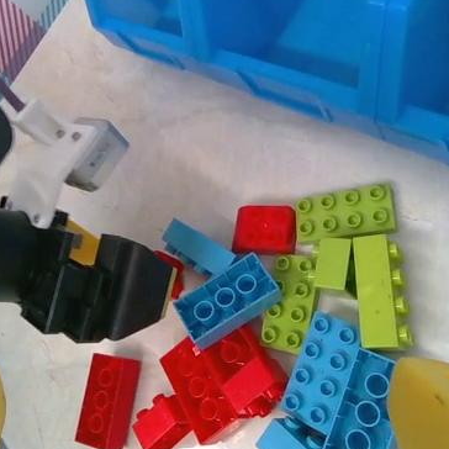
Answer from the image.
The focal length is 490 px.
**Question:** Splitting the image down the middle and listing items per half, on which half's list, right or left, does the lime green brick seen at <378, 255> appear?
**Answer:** right

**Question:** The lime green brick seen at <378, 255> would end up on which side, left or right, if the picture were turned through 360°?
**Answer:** right

